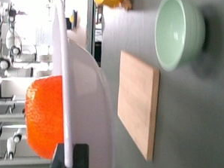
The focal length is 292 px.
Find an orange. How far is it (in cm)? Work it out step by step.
Location: (44, 115)
Opposite edges: (42, 77), (45, 157)
Apparent size = √((45 - 42)² + (157 - 77)²) = 80 px
Actual size ≈ 6.0 cm
Depth = focal length · actual size / apparent size = 292 · 6.0 / 80 = 21.9 cm
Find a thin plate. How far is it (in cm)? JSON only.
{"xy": [87, 84], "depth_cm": 18.5}
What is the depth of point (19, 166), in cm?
147.2
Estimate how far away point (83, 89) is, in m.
0.181
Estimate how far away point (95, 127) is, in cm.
17.7
